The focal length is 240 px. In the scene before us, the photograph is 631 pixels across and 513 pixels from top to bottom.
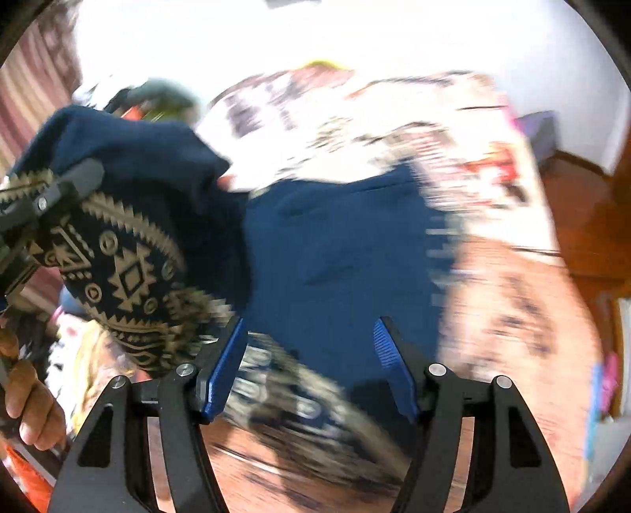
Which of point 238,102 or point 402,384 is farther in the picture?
point 238,102

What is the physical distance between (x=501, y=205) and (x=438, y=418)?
12.56 inches

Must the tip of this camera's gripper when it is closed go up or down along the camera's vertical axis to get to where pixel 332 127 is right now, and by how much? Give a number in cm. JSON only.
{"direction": "up", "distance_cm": 28.9}

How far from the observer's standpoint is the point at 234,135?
1.447 ft

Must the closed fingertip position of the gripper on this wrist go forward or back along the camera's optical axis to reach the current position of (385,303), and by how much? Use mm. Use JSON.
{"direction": "forward", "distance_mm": 47}

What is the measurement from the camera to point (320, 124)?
417 mm

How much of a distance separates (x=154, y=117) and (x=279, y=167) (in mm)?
1407

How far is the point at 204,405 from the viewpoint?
0.198ft

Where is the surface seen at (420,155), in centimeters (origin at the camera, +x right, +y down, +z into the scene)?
(17.3, -16.2, 32.1)

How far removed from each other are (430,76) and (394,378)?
23.29 inches

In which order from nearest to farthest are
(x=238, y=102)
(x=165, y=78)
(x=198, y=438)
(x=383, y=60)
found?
1. (x=198, y=438)
2. (x=238, y=102)
3. (x=383, y=60)
4. (x=165, y=78)

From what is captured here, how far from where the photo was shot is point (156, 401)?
0.192ft

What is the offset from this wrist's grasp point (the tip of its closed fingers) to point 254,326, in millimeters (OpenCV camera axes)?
(-49, 22, 83)

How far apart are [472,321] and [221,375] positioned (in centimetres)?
16.1

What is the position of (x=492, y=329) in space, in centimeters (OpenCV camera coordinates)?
(13.0, 4.8, 13.0)

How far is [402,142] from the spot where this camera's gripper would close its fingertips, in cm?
35.9

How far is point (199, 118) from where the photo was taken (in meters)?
1.383

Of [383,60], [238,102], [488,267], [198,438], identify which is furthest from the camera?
[383,60]

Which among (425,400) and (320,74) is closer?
(425,400)

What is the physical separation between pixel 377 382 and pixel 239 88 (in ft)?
2.092

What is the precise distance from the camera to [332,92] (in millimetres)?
451

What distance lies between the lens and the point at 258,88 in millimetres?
463

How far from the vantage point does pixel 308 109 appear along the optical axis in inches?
17.37

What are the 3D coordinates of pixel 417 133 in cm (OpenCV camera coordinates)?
(19.7, -23.0, 36.2)

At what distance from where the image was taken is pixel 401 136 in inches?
14.20

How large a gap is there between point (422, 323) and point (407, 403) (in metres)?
0.104

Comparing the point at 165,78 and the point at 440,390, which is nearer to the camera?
the point at 440,390
